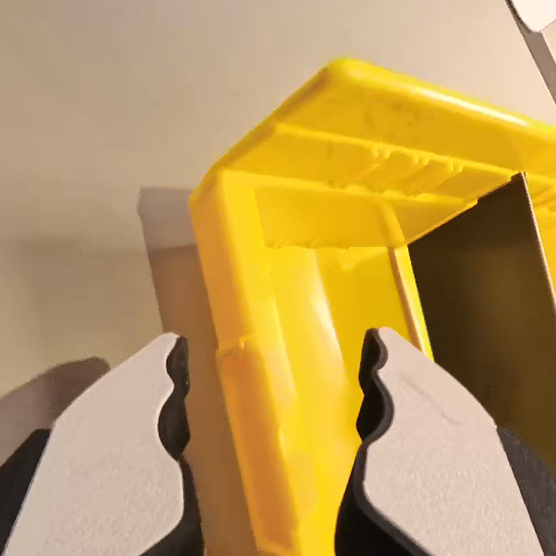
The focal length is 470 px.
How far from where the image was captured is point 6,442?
0.495 ft

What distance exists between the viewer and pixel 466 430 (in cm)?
8.6

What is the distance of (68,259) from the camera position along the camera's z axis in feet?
0.608

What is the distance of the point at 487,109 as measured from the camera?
184 mm

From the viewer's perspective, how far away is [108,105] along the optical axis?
219 millimetres
